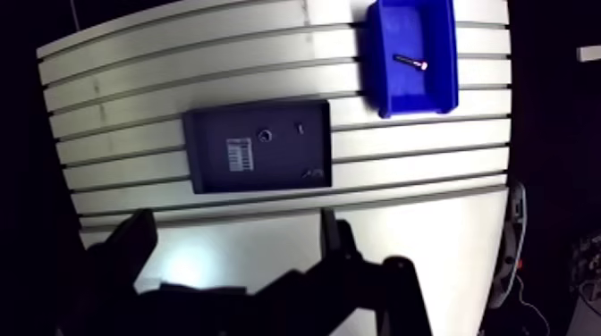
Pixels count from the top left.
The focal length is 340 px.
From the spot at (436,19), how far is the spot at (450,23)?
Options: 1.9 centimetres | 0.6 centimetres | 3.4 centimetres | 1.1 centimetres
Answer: 3.4 centimetres
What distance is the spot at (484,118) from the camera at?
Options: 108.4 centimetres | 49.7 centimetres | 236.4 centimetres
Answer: 49.7 centimetres
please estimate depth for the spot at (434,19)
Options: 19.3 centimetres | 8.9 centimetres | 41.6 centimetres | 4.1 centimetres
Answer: 41.6 centimetres
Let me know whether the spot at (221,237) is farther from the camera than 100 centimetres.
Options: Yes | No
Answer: No
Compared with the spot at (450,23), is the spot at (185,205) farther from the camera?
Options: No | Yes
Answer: Yes
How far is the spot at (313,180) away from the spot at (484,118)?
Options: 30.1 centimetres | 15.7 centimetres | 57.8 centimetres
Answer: 30.1 centimetres
